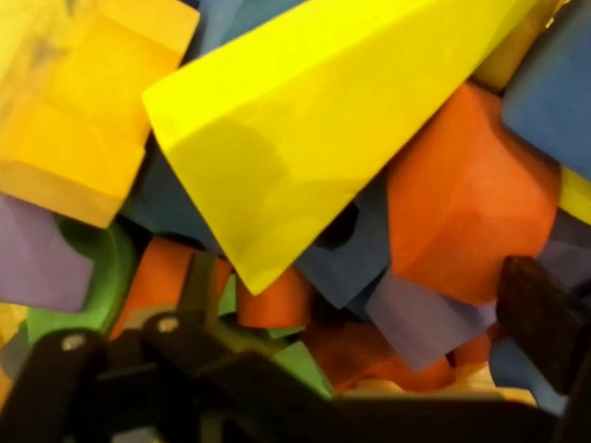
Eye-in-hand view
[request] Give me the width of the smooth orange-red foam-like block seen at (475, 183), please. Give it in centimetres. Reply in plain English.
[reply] The true width of the smooth orange-red foam-like block seen at (475, 183) is 5.2 cm.
